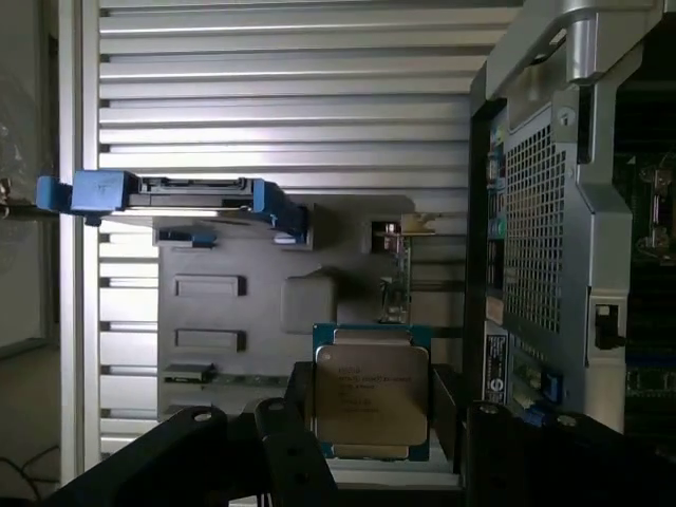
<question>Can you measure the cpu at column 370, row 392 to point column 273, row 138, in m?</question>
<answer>about 0.273 metres</answer>
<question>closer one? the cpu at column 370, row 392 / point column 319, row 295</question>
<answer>the cpu at column 370, row 392</answer>
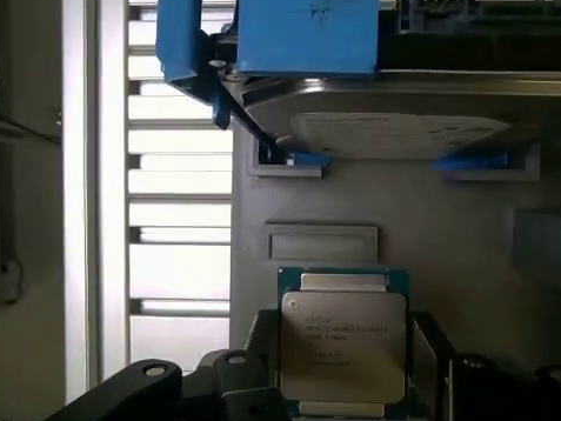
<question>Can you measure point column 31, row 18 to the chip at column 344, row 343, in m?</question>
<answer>about 1.219 metres</answer>
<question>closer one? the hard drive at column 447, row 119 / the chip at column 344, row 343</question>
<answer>the hard drive</answer>
